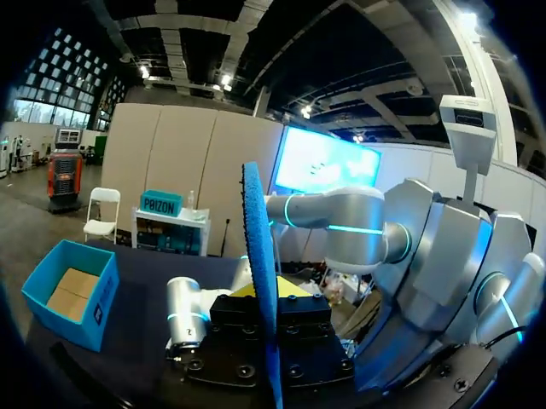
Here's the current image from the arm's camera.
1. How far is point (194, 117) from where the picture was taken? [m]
1.8
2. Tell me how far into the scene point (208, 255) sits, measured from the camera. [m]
2.2
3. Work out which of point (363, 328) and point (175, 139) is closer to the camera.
point (363, 328)
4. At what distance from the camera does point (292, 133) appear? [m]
1.8
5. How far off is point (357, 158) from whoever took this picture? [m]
1.7
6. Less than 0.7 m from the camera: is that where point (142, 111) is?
Nope
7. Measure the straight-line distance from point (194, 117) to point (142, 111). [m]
0.8
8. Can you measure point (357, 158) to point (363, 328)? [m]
1.6
